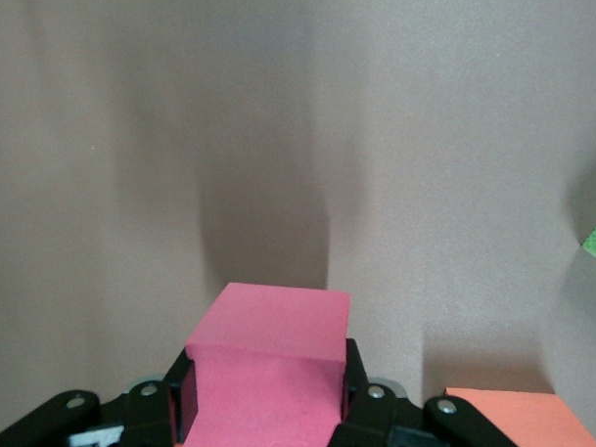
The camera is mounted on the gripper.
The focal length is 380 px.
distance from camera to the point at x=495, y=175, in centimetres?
It's roughly 20.3 cm from the lens.

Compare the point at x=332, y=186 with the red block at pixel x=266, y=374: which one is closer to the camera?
Going with the red block at pixel x=266, y=374.

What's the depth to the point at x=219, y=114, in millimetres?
Its depth is about 220 mm.

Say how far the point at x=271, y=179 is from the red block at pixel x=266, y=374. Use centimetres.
Just about 12.0 cm.

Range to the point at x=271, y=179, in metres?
It's about 0.222 m away.

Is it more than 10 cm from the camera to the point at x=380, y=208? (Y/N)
Y

